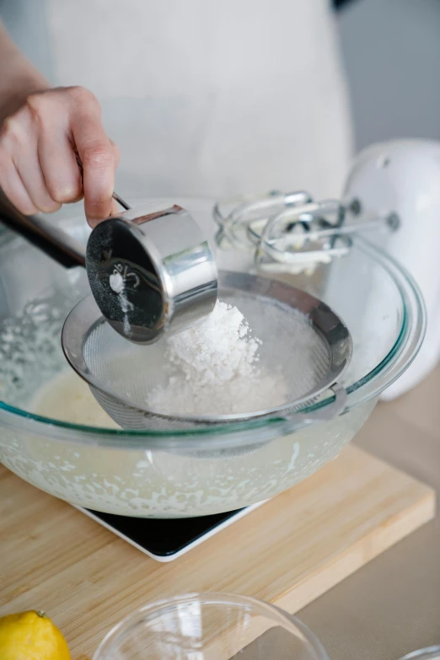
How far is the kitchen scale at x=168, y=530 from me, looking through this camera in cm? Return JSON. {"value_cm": 62.4}
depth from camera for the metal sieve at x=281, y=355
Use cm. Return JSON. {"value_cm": 64.5}
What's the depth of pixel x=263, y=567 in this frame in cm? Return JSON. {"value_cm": 61.9}
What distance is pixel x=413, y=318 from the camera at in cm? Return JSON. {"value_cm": 65.0}
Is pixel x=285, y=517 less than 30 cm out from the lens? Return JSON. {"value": false}
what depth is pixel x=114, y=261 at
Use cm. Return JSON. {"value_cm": 57.2}
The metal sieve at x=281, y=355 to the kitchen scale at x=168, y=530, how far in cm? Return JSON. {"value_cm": 13.1}
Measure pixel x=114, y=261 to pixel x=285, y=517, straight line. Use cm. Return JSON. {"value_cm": 21.1}
